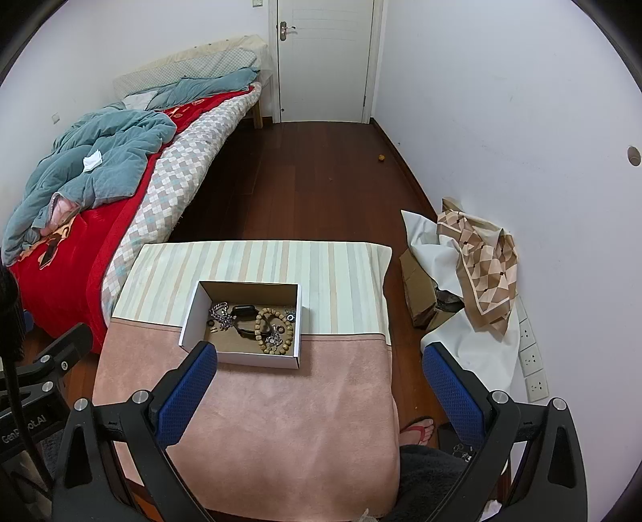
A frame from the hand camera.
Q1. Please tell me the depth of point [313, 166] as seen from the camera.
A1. 61.3 inches

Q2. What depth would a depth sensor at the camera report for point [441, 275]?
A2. 31.1 inches

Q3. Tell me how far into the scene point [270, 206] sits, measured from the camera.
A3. 51.0 inches

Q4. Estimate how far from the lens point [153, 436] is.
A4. 1.9 inches

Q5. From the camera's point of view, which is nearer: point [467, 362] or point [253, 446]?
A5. Point [253, 446]

